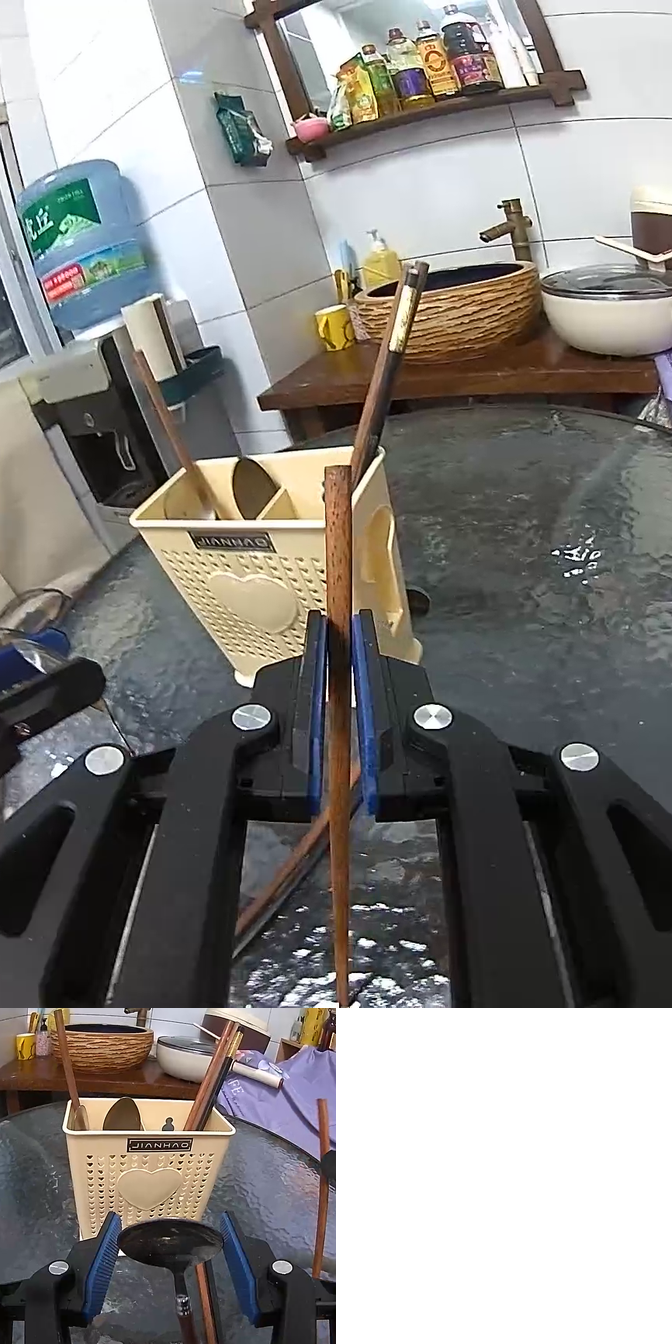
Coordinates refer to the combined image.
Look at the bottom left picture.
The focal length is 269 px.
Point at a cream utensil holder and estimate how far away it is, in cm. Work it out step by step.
Location: (148, 1172)
Edges: (71, 1170), (227, 1145)
Apparent span = sqrt((227 - 71)^2 + (1170 - 1145)^2) = 158 px
True span ≈ 13.2 cm
Depth = focal length * true span / apparent span = 269 * 13.2 / 158 = 22.5 cm
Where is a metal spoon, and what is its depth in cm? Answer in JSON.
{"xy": [171, 1244], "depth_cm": 10.8}
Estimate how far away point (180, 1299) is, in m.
0.11
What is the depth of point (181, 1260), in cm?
10.7
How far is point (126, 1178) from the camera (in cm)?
21.9
